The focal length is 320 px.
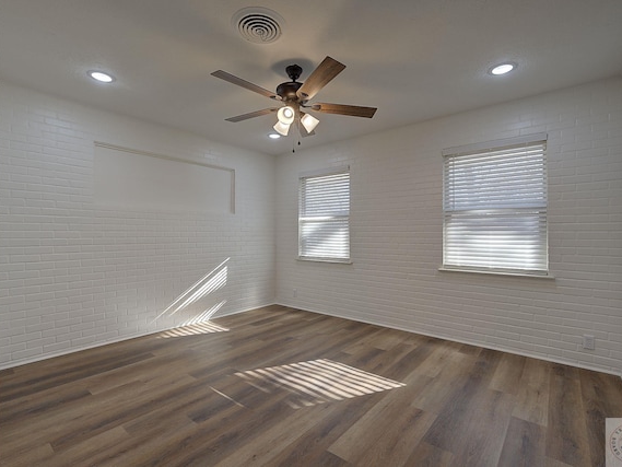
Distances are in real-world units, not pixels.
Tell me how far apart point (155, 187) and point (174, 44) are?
7.11ft

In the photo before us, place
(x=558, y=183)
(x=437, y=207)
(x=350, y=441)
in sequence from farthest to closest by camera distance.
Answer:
(x=437, y=207)
(x=558, y=183)
(x=350, y=441)

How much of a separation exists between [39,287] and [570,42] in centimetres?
507

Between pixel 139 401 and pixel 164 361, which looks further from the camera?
pixel 164 361

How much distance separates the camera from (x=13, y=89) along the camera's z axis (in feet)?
9.92

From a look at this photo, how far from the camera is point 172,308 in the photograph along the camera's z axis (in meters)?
4.27

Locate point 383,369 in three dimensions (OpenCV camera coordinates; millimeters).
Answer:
(683, 1282, 3040)

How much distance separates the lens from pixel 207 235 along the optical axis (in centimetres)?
467

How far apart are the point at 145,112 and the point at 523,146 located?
416cm

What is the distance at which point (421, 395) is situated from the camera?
2.55 metres

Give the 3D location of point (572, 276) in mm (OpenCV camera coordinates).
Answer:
(2496, 407, 3072)

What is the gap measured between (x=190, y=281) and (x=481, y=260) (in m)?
3.71

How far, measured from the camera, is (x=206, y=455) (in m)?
1.88

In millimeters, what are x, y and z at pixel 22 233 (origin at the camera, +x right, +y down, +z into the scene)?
(-2790, 0, 3103)

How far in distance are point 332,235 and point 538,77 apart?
304 centimetres

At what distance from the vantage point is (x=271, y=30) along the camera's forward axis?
7.21 ft

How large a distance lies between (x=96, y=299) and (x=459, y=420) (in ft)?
12.2

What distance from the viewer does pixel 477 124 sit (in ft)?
11.8

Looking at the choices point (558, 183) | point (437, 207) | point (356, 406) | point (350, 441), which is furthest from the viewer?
point (437, 207)

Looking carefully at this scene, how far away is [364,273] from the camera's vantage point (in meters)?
4.54

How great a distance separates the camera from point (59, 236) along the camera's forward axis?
10.9 feet

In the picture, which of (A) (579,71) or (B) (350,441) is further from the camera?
(A) (579,71)

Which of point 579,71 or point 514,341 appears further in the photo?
point 514,341
